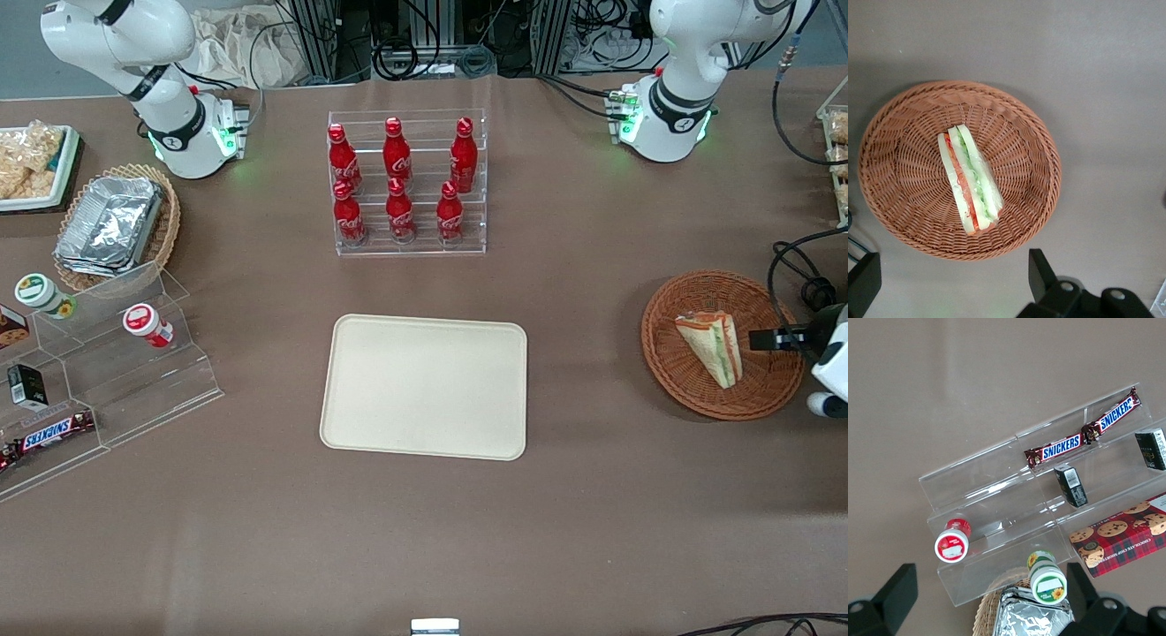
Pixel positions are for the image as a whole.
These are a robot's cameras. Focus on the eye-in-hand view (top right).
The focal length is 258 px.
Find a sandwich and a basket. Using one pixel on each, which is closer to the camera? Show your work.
Sandwich: at (970, 179), depth: about 33.0 cm
Basket: at (897, 199), depth: about 42.0 cm
Comparison: 33.0 < 42.0
Closer: sandwich
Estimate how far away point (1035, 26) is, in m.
0.334
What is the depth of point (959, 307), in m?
0.563
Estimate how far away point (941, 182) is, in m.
0.415
